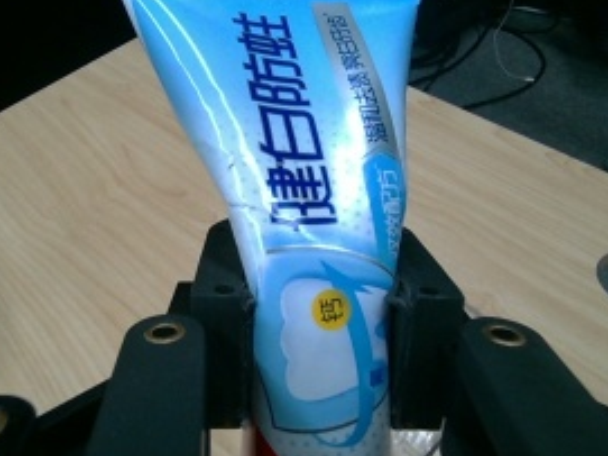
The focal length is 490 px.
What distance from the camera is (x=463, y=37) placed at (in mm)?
1685

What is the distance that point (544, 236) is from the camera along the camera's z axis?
36.1 cm

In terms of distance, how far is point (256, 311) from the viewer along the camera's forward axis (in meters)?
0.08

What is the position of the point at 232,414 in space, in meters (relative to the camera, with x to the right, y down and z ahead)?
(-0.012, 0.031, 0.080)

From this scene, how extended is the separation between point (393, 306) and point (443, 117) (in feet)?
1.31

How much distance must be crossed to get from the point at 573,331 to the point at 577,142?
3.997 feet

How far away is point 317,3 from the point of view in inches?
3.53

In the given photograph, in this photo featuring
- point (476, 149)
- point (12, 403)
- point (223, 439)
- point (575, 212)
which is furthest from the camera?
point (476, 149)

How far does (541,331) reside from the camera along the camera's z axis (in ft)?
1.03

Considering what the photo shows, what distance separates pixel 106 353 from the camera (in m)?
0.32

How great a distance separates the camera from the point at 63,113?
48.6 cm

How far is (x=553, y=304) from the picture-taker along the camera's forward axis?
32.7cm

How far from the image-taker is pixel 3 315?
337 mm

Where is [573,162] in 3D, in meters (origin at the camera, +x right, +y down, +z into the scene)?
(0.214, -0.052, 0.407)

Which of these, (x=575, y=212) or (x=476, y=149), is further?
(x=476, y=149)

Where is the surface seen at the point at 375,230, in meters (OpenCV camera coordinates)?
(0.012, 0.000, 0.084)

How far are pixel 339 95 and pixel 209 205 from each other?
1.053ft

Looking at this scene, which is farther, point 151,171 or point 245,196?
point 151,171

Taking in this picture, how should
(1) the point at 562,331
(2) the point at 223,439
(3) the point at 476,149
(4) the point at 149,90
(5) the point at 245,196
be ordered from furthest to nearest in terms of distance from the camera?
(4) the point at 149,90
(3) the point at 476,149
(1) the point at 562,331
(2) the point at 223,439
(5) the point at 245,196

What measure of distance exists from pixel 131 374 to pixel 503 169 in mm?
395

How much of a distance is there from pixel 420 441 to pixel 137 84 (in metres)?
0.44

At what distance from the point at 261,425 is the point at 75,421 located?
3.1cm
